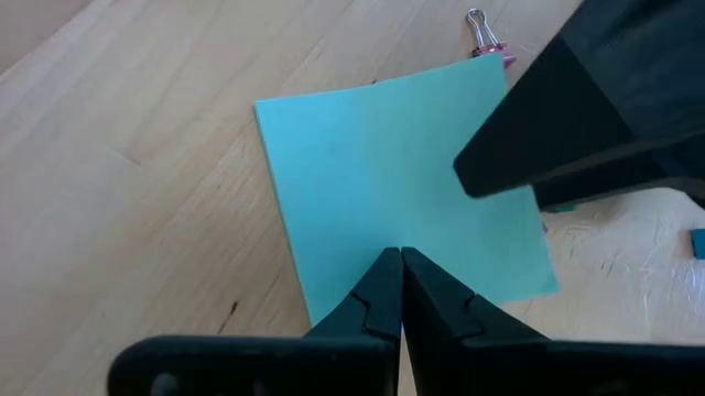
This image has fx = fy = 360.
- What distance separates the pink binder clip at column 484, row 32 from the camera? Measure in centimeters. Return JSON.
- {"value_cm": 12.8}
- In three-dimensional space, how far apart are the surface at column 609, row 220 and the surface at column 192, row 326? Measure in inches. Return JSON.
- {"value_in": 6.2}
